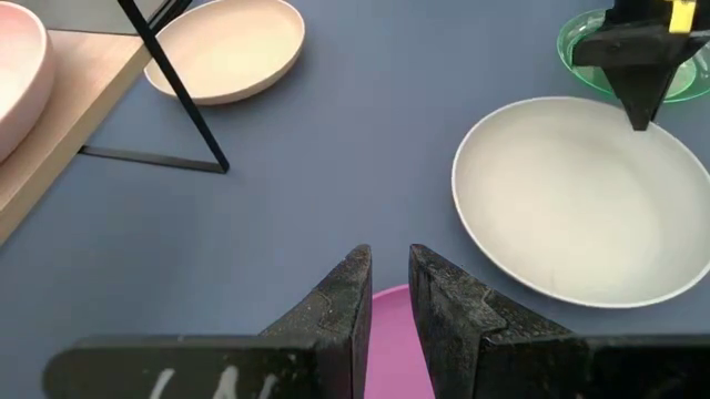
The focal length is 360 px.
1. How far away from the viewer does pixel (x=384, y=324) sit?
26.4 cm.
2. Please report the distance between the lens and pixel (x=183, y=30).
47.1 cm.
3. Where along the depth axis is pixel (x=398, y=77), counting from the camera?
41.5 cm.
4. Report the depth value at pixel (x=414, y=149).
35.7 cm.
